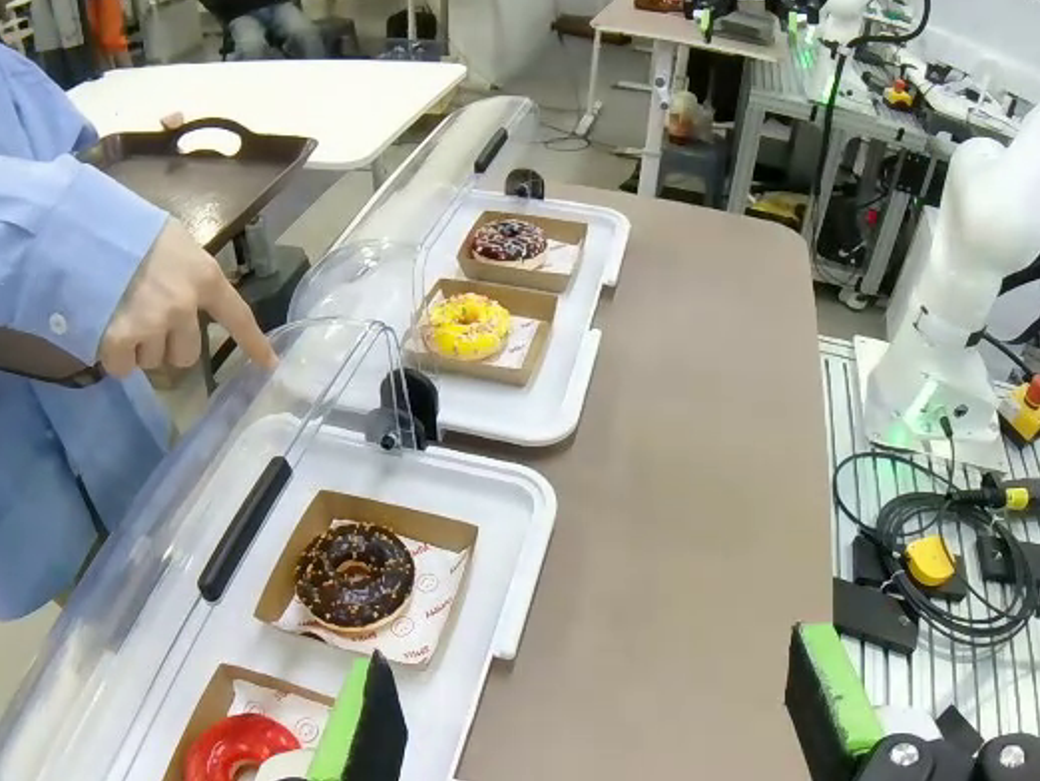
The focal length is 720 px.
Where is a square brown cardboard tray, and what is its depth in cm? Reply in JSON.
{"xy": [453, 534], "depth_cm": 58.4}
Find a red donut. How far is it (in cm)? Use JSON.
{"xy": [240, 742], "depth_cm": 43.3}
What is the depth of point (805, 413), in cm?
73.1
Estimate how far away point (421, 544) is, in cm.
59.0
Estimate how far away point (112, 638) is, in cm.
31.9
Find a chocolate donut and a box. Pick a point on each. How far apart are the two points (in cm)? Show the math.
Chocolate donut: at (355, 574), depth ≈ 54.5 cm
Box: at (554, 275), depth ≈ 81.9 cm
Offset in the image plane ≈ 33.8 cm
Depth offset = 81.9 − 54.5 = 27.4 cm
Total distance = √(offset in the image plane² + depth offset²) = √(33.8² + 27.4²) = 43.5 cm
